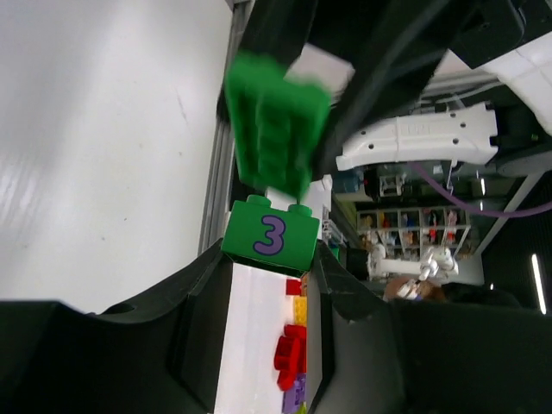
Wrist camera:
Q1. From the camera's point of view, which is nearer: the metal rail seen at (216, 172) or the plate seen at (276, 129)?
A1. The plate.

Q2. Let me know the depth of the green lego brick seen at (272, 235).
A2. 122 mm.

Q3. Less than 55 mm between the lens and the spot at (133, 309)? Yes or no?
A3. No.

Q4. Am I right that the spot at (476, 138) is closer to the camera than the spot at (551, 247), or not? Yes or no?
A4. Yes.

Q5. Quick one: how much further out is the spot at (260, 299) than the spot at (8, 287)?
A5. 345 mm.

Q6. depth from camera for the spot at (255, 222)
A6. 124 mm.

